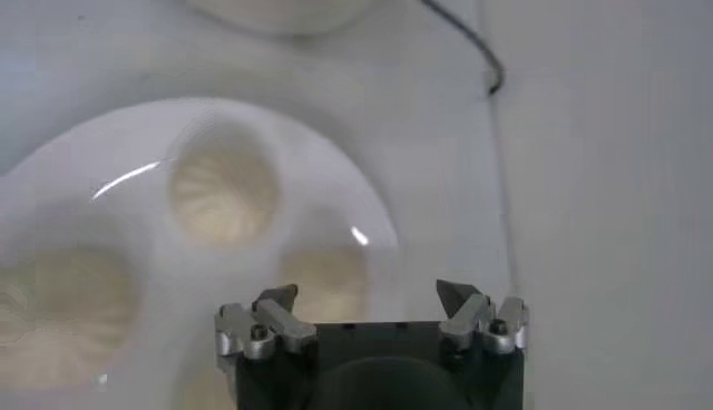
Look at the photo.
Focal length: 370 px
Query: What distance is point (381, 172) from the camera at? Give it in millimetres.
Result: From where the picture was taken, point (381, 172) is about 384 mm away.
Query: What distance is the baozi @ (324, 279) from the camera at? Give it in millimetres.
Result: From where the picture was taken, the baozi @ (324, 279) is about 330 mm away.
Query: What distance is point (683, 344) from the camera at? Give it in millimetres.
Result: From where the picture was taken, point (683, 344) is about 310 mm away.
Query: What distance is point (666, 81) from the camera at? Give it in millimetres.
Result: From where the picture was taken, point (666, 81) is about 317 mm away.
Query: What distance is point (556, 116) from the camera at? Give it in millimetres.
Result: From where the picture was taken, point (556, 116) is about 415 mm away.
